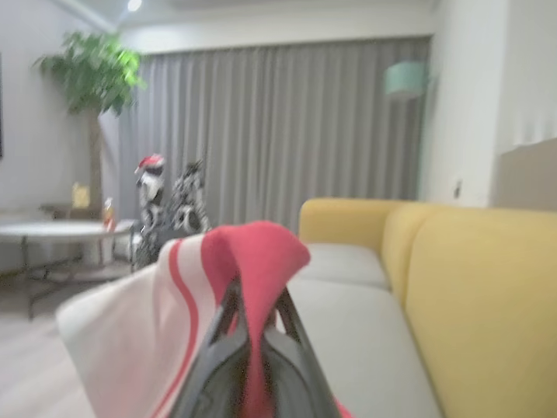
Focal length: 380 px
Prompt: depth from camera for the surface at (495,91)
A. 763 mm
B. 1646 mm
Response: B

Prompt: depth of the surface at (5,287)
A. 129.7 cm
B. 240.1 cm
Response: B

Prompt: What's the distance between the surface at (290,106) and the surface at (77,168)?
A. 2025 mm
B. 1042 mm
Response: A

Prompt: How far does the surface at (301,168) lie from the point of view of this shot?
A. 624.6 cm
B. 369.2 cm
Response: B

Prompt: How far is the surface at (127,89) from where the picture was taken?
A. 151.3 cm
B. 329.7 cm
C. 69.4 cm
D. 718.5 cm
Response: B

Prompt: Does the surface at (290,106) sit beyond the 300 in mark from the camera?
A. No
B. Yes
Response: A

